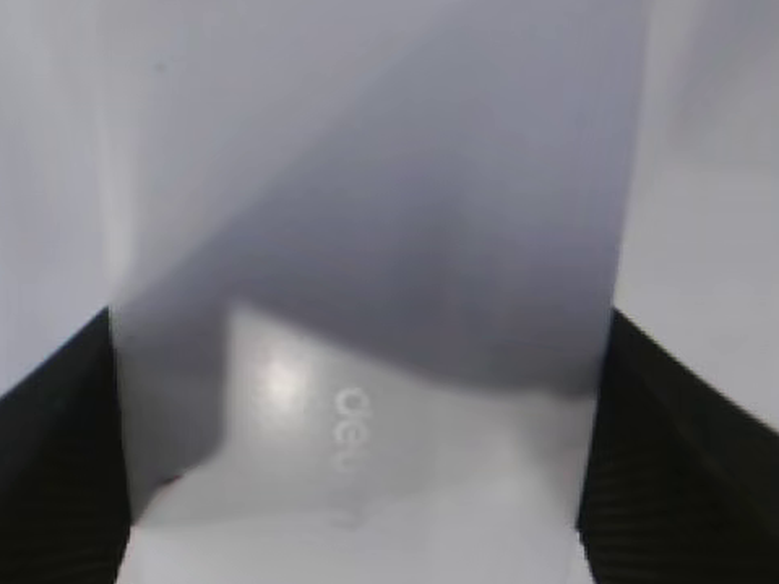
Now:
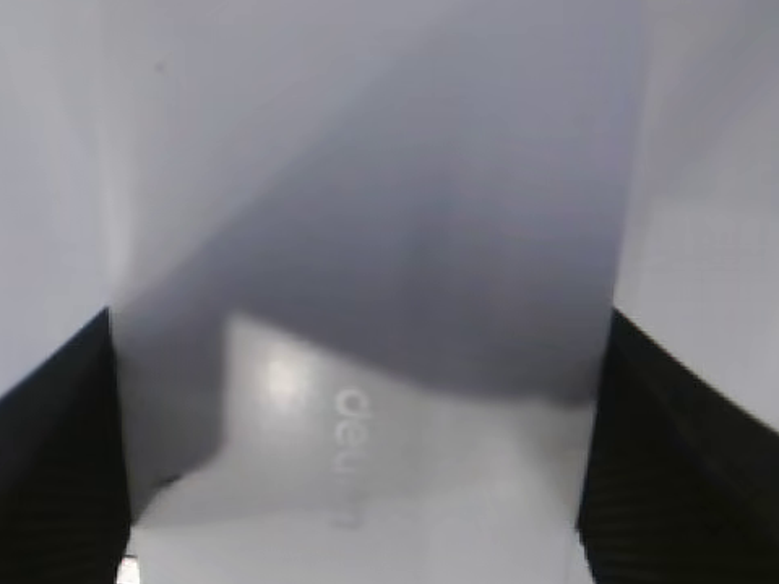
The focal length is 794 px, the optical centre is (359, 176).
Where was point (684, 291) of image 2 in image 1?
[672, 168]
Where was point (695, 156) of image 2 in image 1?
[685, 26]
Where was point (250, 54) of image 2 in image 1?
out of view
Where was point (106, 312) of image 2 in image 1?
on the gripper
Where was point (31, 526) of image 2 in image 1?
on the gripper
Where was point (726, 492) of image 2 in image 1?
on the gripper
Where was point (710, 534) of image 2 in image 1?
on the gripper
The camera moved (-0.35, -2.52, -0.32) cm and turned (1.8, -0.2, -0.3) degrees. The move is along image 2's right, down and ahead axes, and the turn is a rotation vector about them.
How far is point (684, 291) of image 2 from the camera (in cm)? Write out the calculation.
Match in image 1: (672, 168)
Lens distortion: small
Corrected for the turn = (672, 168) rotated by (-1.8, 0.2, 0.3) degrees = (675, 195)
Disparity in y = 195 - 291 = -96 px
Pixels from centre = 195 - 176 = 19 px
Depth = (focal length * move down - pixels from centre * move ahead) / disparity = (794 * (-2.52) - 19 * (-0.32)) / (-96) = (-2000.88 - (-6.08)) / (-96) = -1994.8 / (-96) = 20.8 cm
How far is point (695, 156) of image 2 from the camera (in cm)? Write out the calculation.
Match in image 1: (685, 26)
Lens distortion: small
Corrected for the turn = (685, 26) rotated by (-1.8, 0.2, 0.3) degrees = (687, 53)
Disparity in y = 53 - 156 = -103 px
Pixels from centre = 53 - 176 = -123 px
Depth = (focal length * move down - pixels from centre * move ahead) / disparity = (794 * (-2.52) - (-123) * (-0.32)) / (-103) = (-2000.88 - 39.36) / (-103) = -2040.24 / (-103) = 19.8 cm
